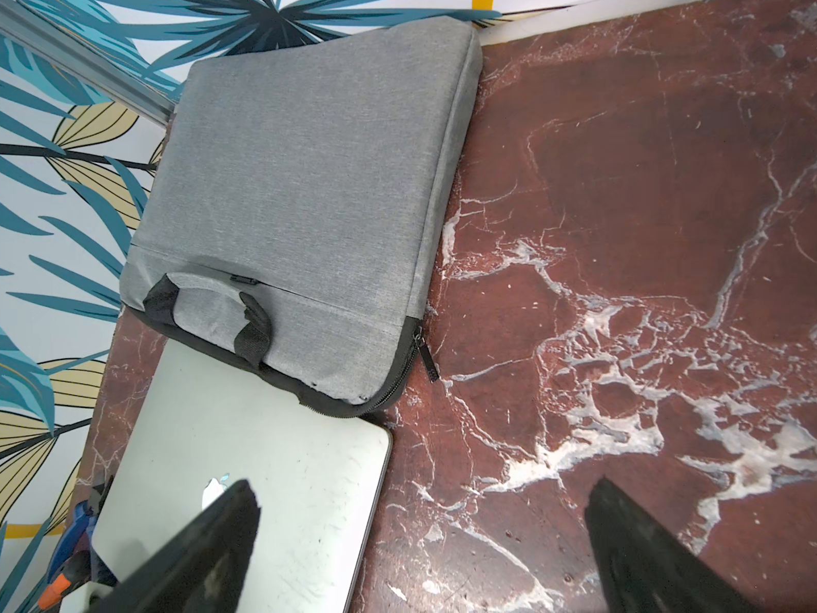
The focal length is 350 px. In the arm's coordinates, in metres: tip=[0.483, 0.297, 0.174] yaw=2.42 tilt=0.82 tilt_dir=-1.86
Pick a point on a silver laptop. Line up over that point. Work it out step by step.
Silver laptop: at (220, 429)
Spot straight below the gripper: (516, 441)
Offset right in the image ≈ -0.278 m
Offset up in the image ≈ -0.002 m
Image right, in the arm's axes = (cos(yaw), sin(yaw)) = (cos(2.42), sin(2.42)) = (-0.751, 0.661)
Image up, in the arm's axes = (-sin(yaw), cos(yaw)) = (-0.661, -0.751)
Move = offset right × image right + offset up × image up = -0.278 × (-0.751, 0.661) + (-0.002) × (-0.661, -0.751) = (0.210, -0.182) m
Target = tip + move = (0.483, 0.297) + (0.210, -0.182) = (0.693, 0.115) m
Distance to move = √(0.210² + (-0.182)²) = 0.278 m
Lined up before moving (within 0.02 m)? 0.278 ≥ 0.02, so no
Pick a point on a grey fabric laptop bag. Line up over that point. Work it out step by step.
Grey fabric laptop bag: at (286, 244)
Spot straight below the gripper: (516, 441)
Offset right in the image ≈ -0.190 m
Offset up in the image ≈ 0.152 m
Image right, in the arm's axes = (cos(yaw), sin(yaw)) = (cos(2.42), sin(2.42)) = (-0.751, 0.661)
Image up, in the arm's axes = (-sin(yaw), cos(yaw)) = (-0.661, -0.751)
Move = offset right × image right + offset up × image up = -0.190 × (-0.751, 0.661) + 0.152 × (-0.661, -0.751) = (0.042, -0.240) m
Target = tip + move = (0.483, 0.297) + (0.042, -0.240) = (0.525, 0.057) m
Distance to move = √(0.042² + (-0.240)²) = 0.244 m
Lined up before moving (within 0.02 m)? 0.244 ≥ 0.02, so no
